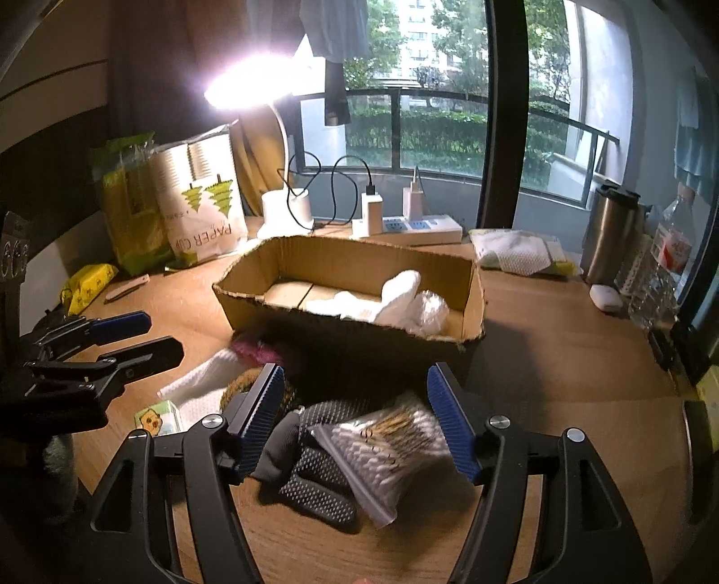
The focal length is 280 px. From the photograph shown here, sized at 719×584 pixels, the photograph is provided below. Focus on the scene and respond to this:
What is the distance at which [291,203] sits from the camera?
475 mm

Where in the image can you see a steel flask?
(607, 234)

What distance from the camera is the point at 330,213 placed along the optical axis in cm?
56.4

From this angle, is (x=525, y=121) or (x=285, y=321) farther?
(x=525, y=121)

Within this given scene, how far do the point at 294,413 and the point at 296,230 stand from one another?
0.366 metres

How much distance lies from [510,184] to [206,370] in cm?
58.5

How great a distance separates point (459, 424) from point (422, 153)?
592mm

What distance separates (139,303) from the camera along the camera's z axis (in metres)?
0.344

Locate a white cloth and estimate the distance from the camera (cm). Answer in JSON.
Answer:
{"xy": [396, 297], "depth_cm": 25.2}

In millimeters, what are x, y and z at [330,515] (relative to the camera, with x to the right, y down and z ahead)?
(-17, 153, 145)

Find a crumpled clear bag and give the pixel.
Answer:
(432, 310)

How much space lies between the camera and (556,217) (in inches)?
58.48

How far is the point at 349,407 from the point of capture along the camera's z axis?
204 mm

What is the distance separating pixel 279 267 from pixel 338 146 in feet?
1.242

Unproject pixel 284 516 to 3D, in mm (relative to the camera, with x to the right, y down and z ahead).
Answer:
(-51, 160, 146)

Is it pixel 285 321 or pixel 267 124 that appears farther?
pixel 267 124

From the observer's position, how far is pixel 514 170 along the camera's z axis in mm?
443

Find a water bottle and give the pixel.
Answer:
[665, 265]

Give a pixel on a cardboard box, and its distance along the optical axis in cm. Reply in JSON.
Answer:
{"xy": [360, 328], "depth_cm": 21.1}

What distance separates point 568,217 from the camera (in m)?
1.463

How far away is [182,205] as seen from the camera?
1.179 ft

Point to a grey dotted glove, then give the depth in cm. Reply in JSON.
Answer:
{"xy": [315, 476], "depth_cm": 16.6}

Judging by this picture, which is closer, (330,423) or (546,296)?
(330,423)
